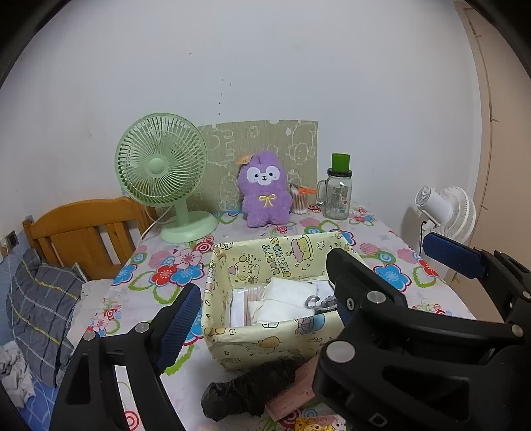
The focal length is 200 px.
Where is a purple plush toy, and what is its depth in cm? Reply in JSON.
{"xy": [262, 180], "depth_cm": 53.6}
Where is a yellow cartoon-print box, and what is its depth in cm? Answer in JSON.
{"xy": [299, 256], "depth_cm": 31.2}
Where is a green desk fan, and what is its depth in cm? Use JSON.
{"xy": [161, 153], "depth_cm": 35.5}
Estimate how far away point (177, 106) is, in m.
0.489
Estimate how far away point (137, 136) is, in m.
0.327
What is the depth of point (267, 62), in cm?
45.7
